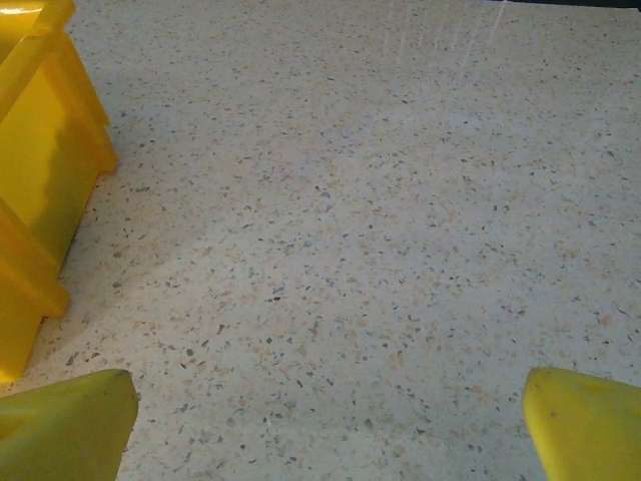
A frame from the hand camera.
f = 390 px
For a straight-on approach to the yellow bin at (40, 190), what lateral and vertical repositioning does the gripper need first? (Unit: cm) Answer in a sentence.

The move is 12.0 centimetres left and 2.0 centimetres up.

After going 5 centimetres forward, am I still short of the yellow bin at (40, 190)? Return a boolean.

True

